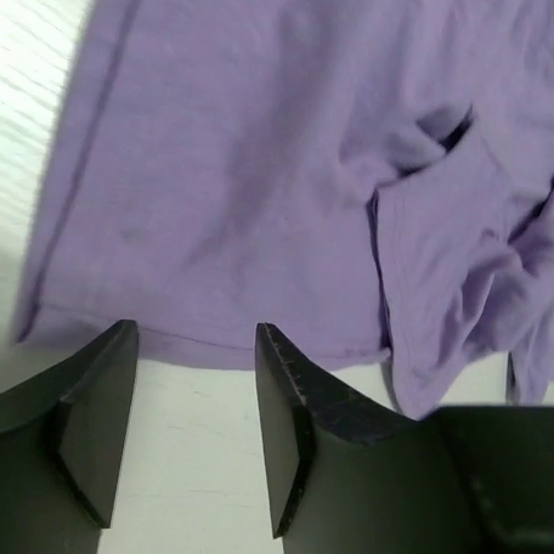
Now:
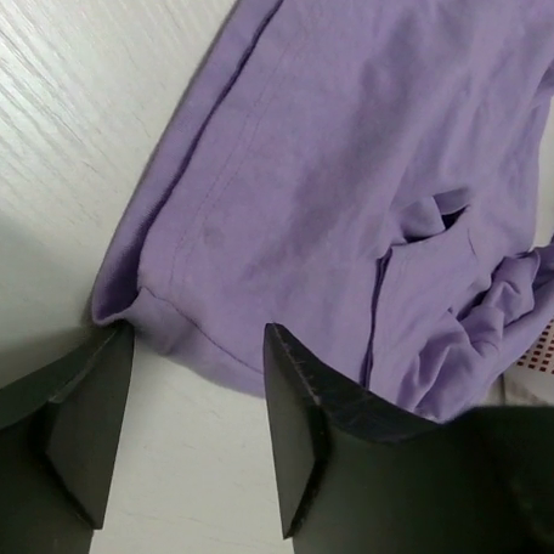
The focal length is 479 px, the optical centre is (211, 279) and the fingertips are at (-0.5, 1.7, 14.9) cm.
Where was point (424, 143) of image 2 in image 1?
[378, 75]
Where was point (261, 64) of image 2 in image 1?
[138, 60]
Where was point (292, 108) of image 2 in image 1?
[194, 89]
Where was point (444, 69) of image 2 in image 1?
out of view
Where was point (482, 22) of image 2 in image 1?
out of view
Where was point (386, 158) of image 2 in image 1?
[317, 109]
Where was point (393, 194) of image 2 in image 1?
[338, 142]
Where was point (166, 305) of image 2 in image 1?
[86, 316]
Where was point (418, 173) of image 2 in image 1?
[378, 107]
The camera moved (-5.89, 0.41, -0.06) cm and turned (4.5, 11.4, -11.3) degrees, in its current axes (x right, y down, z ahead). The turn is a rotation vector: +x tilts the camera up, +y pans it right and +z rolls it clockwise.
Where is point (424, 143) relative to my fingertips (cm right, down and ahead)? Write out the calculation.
In image 1: (378, 75)
Lens distortion: small
Without the rotation = (378, 75) rotated by (-4.5, -11.4, 11.3) degrees = (304, 152)
Shift in x = 304 - 424 = -120 px
Pixels from centre = 304 - 211 = 93 px
Depth = (focal length × move right - pixels from centre × move ahead) / shift = (479 × (-5.89) - 93 × (-0.06)) / (-120) = (-2821.31 - (-5.58)) / (-120) = -2815.73 / (-120) = 23.5 cm
Right of the camera = (x - centre x) × depth / focal length = (424 - 211) × 23.5 / 479 = 10.4 cm
Down from the camera = (y - centre y) × depth / focal length = (143 - 279) × 23.5 / 479 = -6.7 cm
Offset = (right, down, depth) - fingertips = (10.4, -6.7, 23.5) - (-0.5, 1.7, 14.9) = (10.9, -8.4, 8.6) cm
If I closed now, would that point be between the fingertips? no
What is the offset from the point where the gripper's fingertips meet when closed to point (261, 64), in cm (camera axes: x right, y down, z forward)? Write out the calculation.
In image 1: (138, 60)
Lens distortion: small
Without the rotation = (138, 60) rotated by (-4.5, -11.4, 11.3) degrees = (83, 76)
Shift in x = 83 - 261 = -178 px
Pixels from centre = 83 - 211 = -128 px
Depth = (focal length × move right - pixels from centre × move ahead) / shift = (479 × (-5.89) - (-128) × (-0.06)) / (-178) = (-2821.31 - 7.68) / (-178) = -2828.99 / (-178) = 15.9 cm
Right of the camera = (x - centre x) × depth / focal length = (261 - 211) × 15.9 / 479 = 1.7 cm
Down from the camera = (y - centre y) × depth / focal length = (64 - 279) × 15.9 / 479 = -7.1 cm
Offset = (right, down, depth) - fingertips = (1.7, -7.1, 15.9) - (-0.5, 1.7, 14.9) = (2.2, -8.8, 1.0) cm
If I closed now, would that point be between the fingertips? no
